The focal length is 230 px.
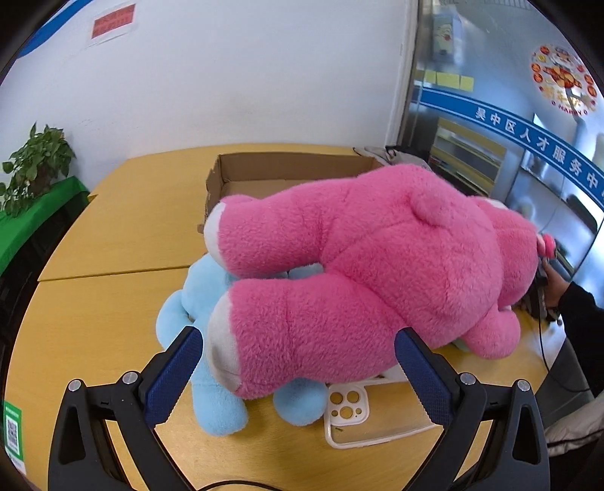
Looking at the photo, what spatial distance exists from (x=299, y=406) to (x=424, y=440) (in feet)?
0.576

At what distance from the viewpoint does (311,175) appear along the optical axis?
638mm

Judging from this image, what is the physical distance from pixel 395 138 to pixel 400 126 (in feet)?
0.250

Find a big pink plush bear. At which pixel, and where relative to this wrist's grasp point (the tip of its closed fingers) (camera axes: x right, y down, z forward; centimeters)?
(378, 272), offset (5.1, -2.7, 1.2)

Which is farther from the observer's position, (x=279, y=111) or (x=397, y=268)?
(x=279, y=111)

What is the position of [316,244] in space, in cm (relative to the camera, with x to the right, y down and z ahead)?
(1.3, -1.1, 16.9)

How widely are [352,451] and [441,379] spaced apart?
198 millimetres

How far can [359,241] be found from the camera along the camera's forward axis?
5.87 inches

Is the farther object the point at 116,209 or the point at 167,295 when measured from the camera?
the point at 116,209

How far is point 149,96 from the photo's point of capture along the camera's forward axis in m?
0.671

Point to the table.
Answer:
(94, 332)

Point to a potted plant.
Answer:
(34, 166)

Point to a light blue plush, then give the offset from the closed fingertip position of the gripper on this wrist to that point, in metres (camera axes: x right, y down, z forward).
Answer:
(204, 302), offset (-0.094, 0.007, 0.085)

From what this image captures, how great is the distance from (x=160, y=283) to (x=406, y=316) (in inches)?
13.90

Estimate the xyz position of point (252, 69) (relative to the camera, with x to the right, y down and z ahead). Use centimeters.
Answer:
(-19.9, -82.1, 73.4)

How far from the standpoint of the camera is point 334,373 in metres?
0.138

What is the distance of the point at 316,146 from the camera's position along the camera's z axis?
1.020 metres

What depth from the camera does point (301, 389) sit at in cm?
17.0

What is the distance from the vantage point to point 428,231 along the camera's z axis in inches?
5.13

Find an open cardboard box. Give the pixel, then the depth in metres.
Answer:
(287,174), 0.618 metres

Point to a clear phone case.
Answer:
[362,419]

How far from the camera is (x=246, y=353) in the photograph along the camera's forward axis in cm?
12.5

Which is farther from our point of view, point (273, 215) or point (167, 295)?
point (167, 295)
